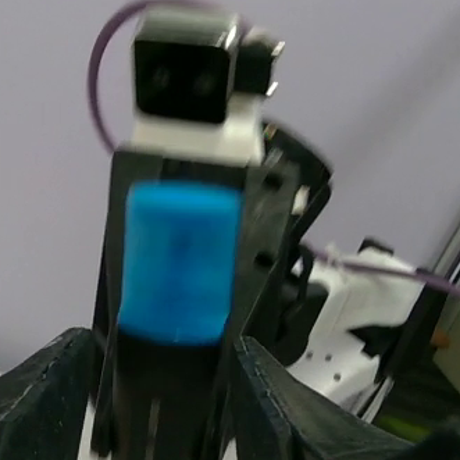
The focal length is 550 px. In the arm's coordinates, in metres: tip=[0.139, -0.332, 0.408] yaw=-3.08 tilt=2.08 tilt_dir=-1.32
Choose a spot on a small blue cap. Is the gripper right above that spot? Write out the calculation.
Small blue cap: pixel (181, 241)
Where the gripper would land: (121, 441)
Error right in the image ≈ -0.004 m
Error up in the image ≈ -0.014 m (measured parallel to the ground, though from here the point appears above the landing spot)
Image right, in the arm's axes = (cos(yaw), sin(yaw)) = (cos(-3.08), sin(-3.08)) = (-0.998, -0.062)
Image up, in the arm's axes = (-sin(yaw), cos(yaw)) = (0.062, -0.998)
Move = error right · image right + error up · image up = -0.004 · (-0.998, -0.062) + (-0.014) · (0.062, -0.998) = (0.003, 0.014) m
Target = tip + move = (0.139, -0.332) + (0.003, 0.014) = (0.142, -0.318) m
Length of the move = √(0.003² + 0.014²) = 0.014 m
Lined up (within 0.02 m)? 0.014 < 0.02, so yes
